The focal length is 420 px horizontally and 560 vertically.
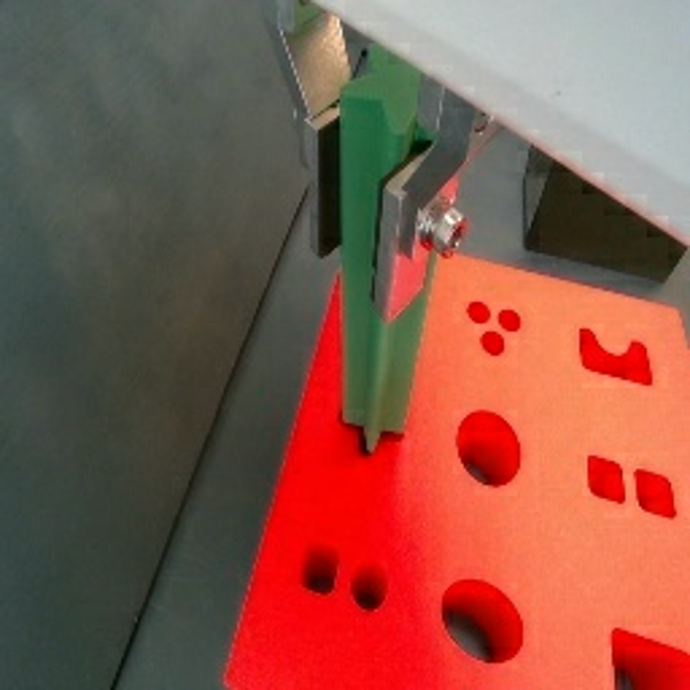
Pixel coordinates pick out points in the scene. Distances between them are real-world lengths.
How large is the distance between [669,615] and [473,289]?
16.6 centimetres

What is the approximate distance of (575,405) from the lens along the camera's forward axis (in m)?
0.24

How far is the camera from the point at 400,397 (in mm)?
192

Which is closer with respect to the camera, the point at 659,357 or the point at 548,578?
the point at 548,578

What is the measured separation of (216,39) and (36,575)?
0.32m

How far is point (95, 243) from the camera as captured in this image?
0.26 meters

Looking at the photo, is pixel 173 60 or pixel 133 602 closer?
pixel 133 602

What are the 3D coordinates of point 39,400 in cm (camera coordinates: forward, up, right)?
(21.9, -2.1, -15.6)

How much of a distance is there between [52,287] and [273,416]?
14.6 cm

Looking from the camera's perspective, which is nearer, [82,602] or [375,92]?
[375,92]

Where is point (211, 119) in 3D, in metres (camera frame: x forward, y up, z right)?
(0.335, 0.137, -0.100)

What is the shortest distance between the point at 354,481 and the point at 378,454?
0.02m

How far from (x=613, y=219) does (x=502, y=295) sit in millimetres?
135

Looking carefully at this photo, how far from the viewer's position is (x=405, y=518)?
0.707 ft

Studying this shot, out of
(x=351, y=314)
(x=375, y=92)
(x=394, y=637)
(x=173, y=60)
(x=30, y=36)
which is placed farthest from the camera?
(x=173, y=60)

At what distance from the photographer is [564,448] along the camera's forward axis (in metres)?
0.23

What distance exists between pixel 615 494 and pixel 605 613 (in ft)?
0.17

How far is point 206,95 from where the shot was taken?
1.101ft

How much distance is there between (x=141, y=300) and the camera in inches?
10.63

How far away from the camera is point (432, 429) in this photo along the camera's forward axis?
0.783ft

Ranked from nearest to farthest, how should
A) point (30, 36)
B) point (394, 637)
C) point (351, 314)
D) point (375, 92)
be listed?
point (375, 92) → point (351, 314) → point (394, 637) → point (30, 36)

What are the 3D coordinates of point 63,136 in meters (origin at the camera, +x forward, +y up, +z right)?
(0.252, 0.096, -0.165)

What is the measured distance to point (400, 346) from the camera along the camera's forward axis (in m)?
0.17
